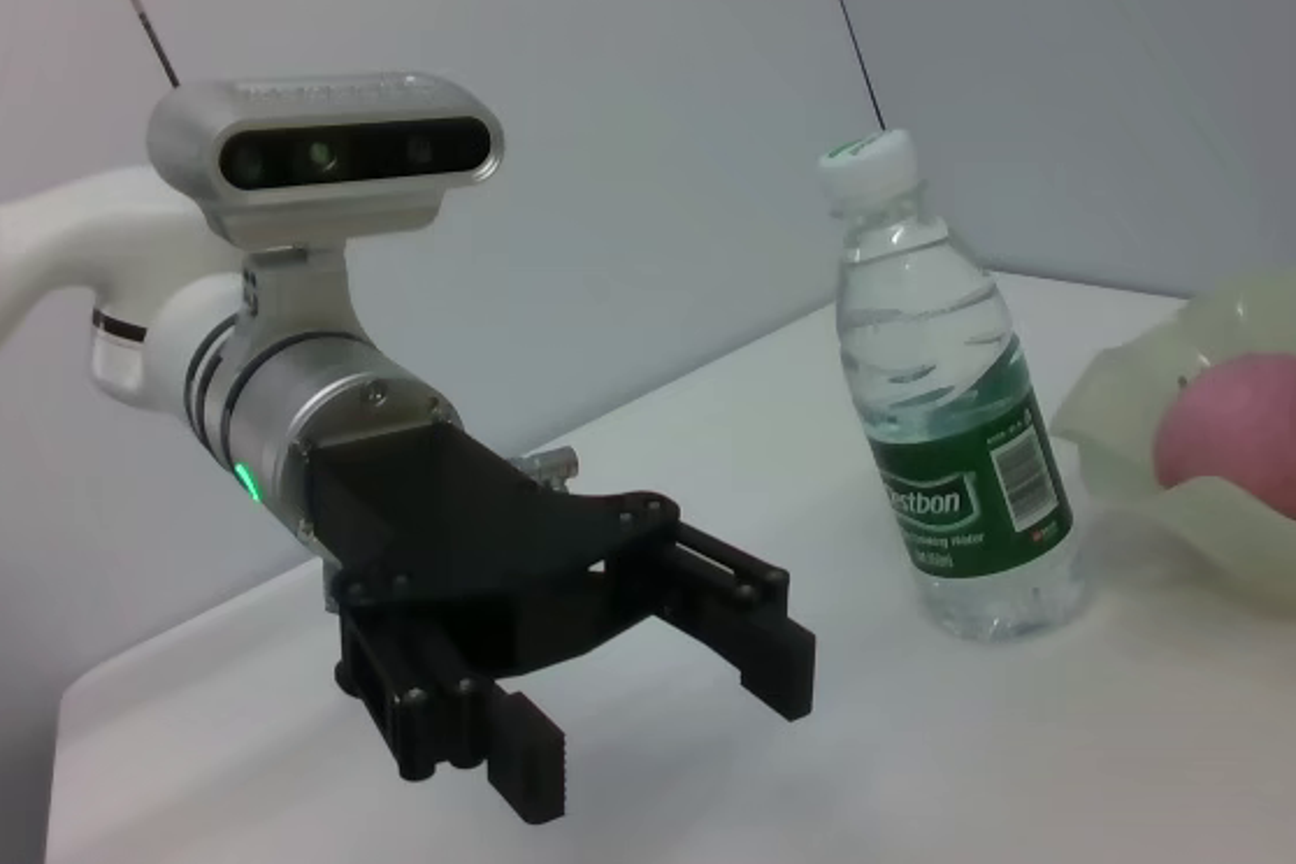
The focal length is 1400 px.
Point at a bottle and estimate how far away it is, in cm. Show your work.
Pixel: (932, 358)
Opposite edges: (859, 140), (1023, 634)
Span in pixels = √((1023 - 859)² + (634 - 140)²) = 521 px
Actual span ≈ 18.3 cm
Depth = focal length × actual span / span in pixels = 1400 × 18.3 / 521 = 49.2 cm
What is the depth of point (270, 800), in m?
0.59
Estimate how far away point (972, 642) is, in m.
0.51
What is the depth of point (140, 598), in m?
0.81
